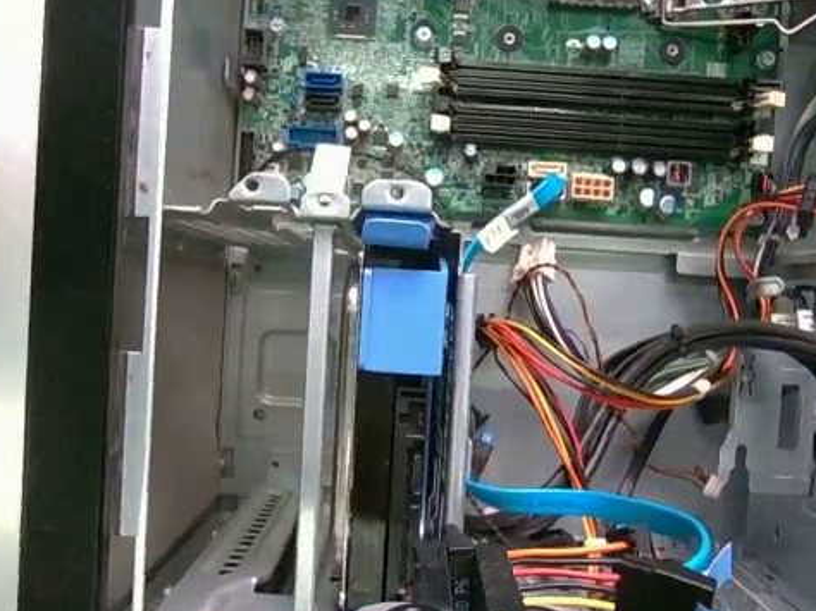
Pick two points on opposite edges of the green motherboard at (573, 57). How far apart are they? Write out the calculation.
True size ≈ 24.3 cm
Edge pixels: (243, 57), (775, 57)
Apparent size = 775 − 243 = 532 px
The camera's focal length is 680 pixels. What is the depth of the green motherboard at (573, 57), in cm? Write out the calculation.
Distance = focal length × true size / apparent size = 680 × 24.3 / 532 = 31.1 cm
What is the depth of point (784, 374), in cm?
27.3
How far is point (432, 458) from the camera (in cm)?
18.1
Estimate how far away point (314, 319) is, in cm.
17.5
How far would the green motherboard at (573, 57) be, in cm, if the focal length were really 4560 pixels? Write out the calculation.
Distance = focal length × true size / apparent size = 4560 × 24.3 / 532 = 208.3 cm
